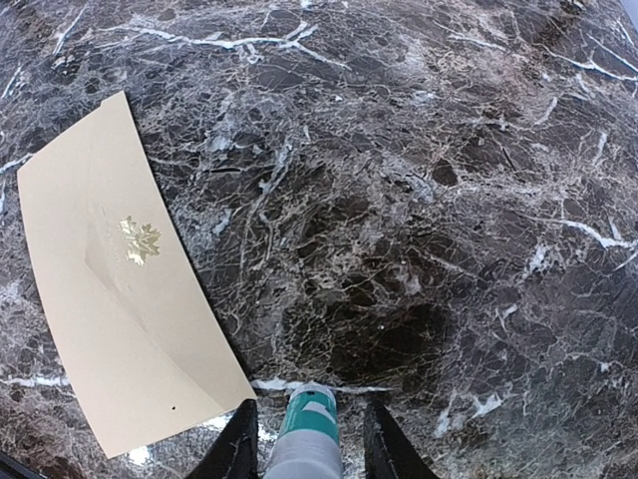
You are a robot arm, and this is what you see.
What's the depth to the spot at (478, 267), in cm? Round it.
17 cm
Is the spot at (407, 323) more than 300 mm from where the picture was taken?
No
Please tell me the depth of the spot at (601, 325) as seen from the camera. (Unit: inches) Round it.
6 in
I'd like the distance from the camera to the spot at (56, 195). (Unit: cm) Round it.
19 cm
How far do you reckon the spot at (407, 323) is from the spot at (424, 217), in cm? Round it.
6 cm
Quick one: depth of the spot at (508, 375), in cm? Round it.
16 cm
